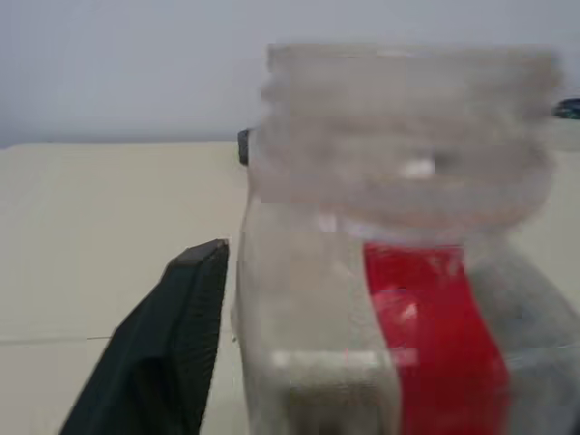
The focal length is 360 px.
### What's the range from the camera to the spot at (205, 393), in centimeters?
7.3 centimeters.

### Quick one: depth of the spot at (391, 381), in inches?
3.7 inches.

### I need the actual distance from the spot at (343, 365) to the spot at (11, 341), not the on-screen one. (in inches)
7.7 inches.

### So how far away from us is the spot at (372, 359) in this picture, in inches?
4.2 inches.

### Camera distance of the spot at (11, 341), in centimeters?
19.6 centimeters.

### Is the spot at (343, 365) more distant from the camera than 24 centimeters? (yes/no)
No.

